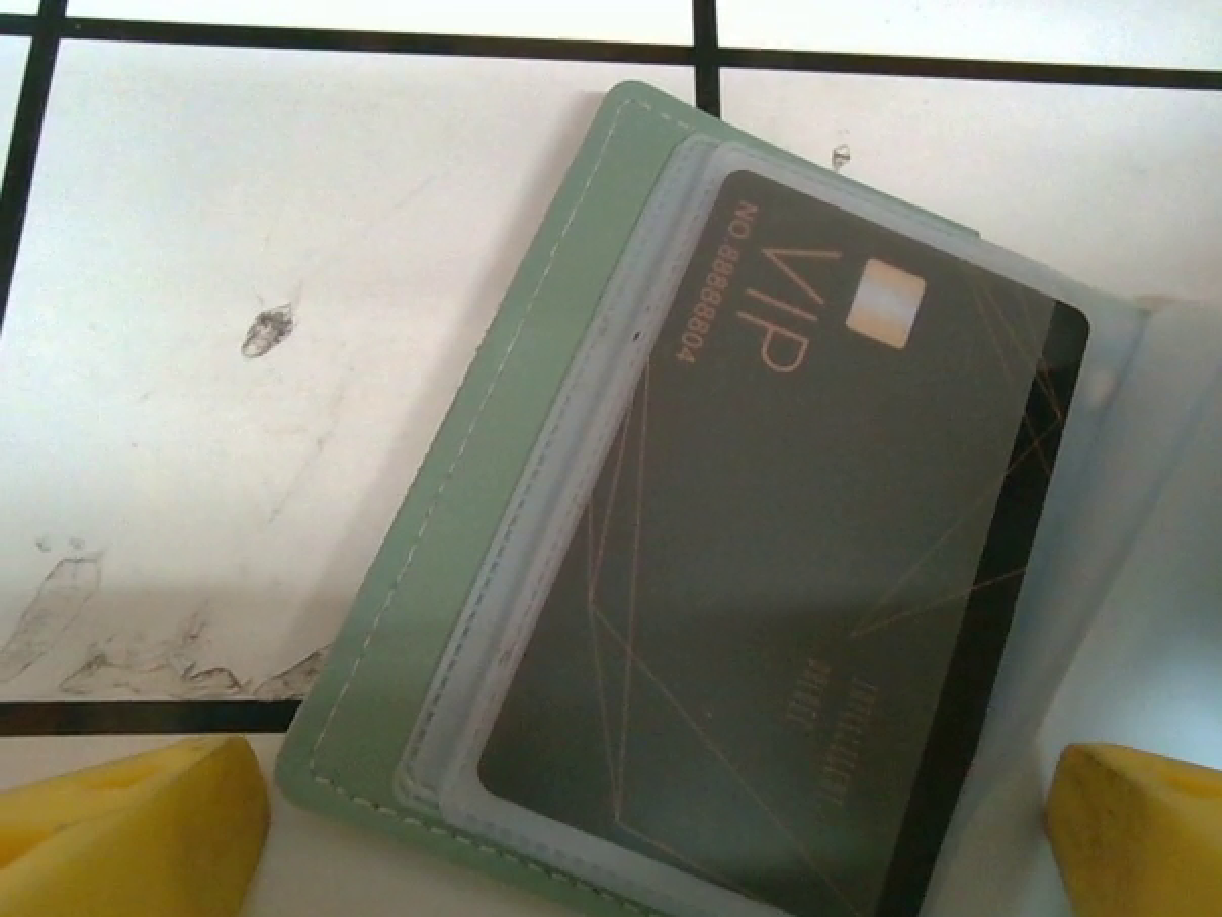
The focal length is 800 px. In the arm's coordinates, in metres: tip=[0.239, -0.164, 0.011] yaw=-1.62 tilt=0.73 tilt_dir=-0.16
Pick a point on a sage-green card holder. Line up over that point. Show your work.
Sage-green card holder: pixel (496, 476)
Going straight down, the gripper lands at: (655, 782)
Gap right in the image ≈ -0.021 m
Gap up in the image ≈ 0.036 m
Image right, in the arm's axes = (cos(yaw), sin(yaw)) = (cos(-1.62), sin(-1.62)) = (-0.049, -0.999)
Image up, in the arm's axes = (-sin(yaw), cos(yaw)) = (0.999, -0.049)
Move = gap right × image right + gap up × image up = -0.021 × (-0.049, -0.999) + 0.036 × (0.999, -0.049) = (0.037, 0.019) m
Goal = tip + move = (0.239, -0.164) + (0.037, 0.019) = (0.276, -0.145) m
Length of the move = √(0.037² + 0.019²) = 0.042 m
Lined up before moving (within 0.02 m)? 0.042 ≥ 0.02, so no
